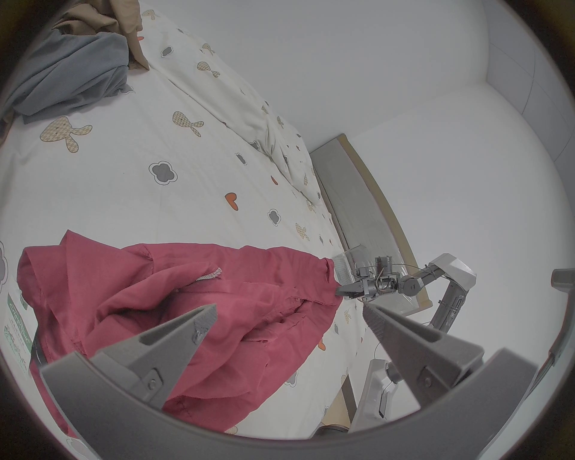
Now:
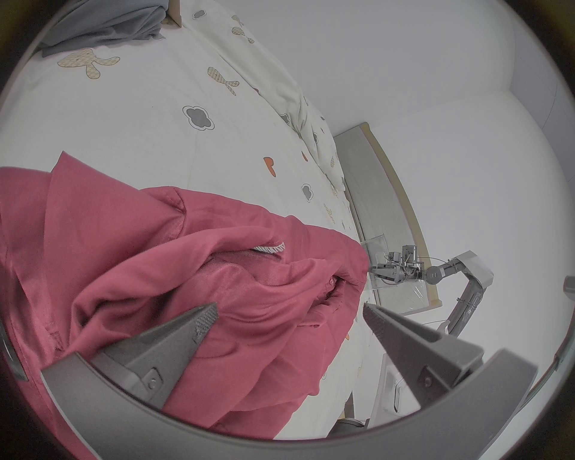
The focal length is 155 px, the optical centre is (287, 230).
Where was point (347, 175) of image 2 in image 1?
[327, 188]
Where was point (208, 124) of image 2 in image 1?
[172, 176]
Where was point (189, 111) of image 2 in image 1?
[154, 169]
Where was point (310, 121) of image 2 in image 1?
[280, 144]
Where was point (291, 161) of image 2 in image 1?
[257, 189]
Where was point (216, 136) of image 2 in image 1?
[179, 186]
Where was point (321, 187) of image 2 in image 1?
[293, 207]
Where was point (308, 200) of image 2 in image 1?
[276, 224]
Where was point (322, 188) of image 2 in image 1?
[295, 208]
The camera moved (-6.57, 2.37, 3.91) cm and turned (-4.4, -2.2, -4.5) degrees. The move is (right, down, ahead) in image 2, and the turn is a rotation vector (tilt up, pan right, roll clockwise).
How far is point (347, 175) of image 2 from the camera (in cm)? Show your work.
Same point in image 1: (327, 188)
Lens distortion: small
Without the rotation = (327, 188) rotated by (4.4, 2.2, 4.5) degrees = (338, 178)
Disparity in x = 338 − 347 = -9 px, too small to triangulate
Estimated depth ≈ 114.7 cm
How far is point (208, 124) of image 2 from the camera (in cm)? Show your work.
Same point in image 1: (172, 176)
Lens distortion: too large to triangulate
Estimated depth ≈ 16.7 cm
